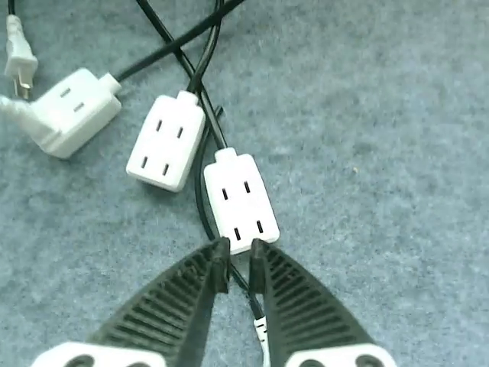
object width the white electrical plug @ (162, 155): 3.1 centimetres
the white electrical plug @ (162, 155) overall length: 5.6 centimetres
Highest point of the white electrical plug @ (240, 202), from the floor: 2.0 centimetres
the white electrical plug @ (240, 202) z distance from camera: 17.7 centimetres
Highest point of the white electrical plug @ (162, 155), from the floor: 2.1 centimetres
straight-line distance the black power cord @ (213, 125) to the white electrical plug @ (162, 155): 3.4 centimetres
